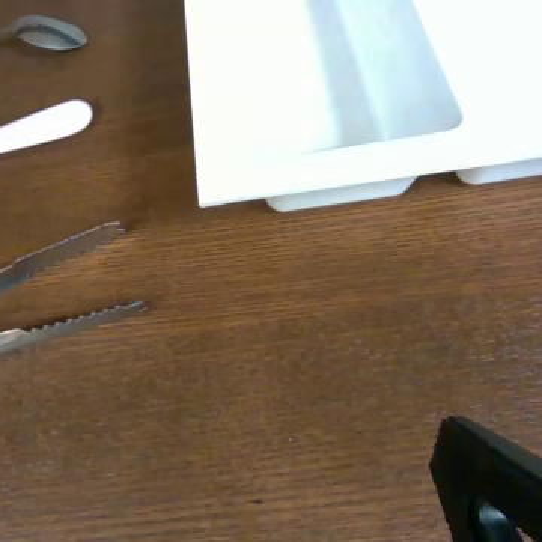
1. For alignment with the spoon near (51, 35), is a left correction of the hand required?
yes
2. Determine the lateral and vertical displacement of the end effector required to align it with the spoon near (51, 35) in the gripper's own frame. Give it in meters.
0.092 meters left, 0.072 meters up
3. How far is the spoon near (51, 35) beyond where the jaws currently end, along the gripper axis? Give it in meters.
0.250 meters
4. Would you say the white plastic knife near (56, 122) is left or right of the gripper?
left
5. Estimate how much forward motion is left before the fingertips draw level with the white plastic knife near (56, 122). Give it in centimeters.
19.3 centimeters
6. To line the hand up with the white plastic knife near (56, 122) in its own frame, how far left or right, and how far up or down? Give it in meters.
0.079 meters left, 0.030 meters up
